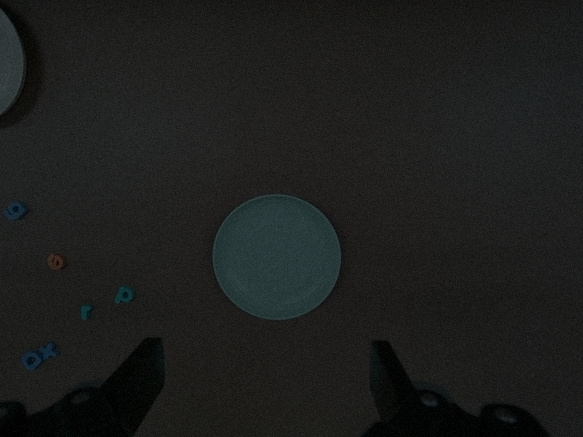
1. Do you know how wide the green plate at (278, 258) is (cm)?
Roughly 19.9 centimetres
